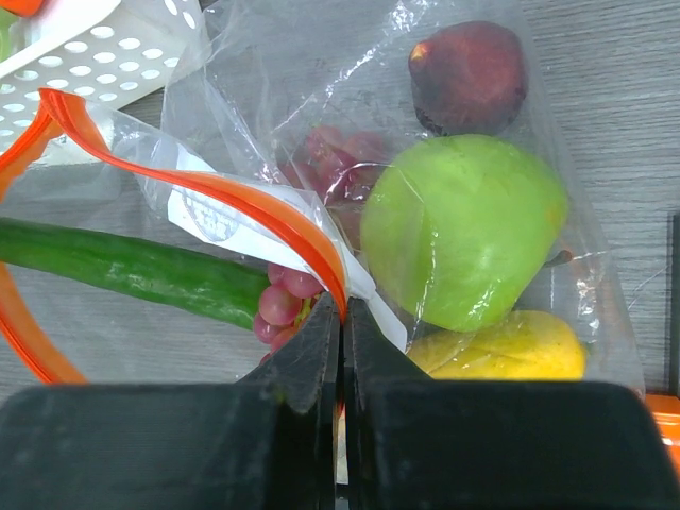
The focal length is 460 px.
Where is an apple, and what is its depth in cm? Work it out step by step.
Position in the image: (465, 209)
Edge pixels: (411, 312), (504, 141)
Span in pixels = sqrt((504 - 411)^2 + (312 - 141)^2) = 195 px
Real span: about 7.1 cm
Depth = focal length * real span / span in pixels = 460 * 7.1 / 195 = 16.7 cm
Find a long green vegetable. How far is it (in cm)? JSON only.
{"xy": [168, 275], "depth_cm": 19.1}
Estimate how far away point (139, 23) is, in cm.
19.3
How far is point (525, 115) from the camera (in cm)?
21.5
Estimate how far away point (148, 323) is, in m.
0.285
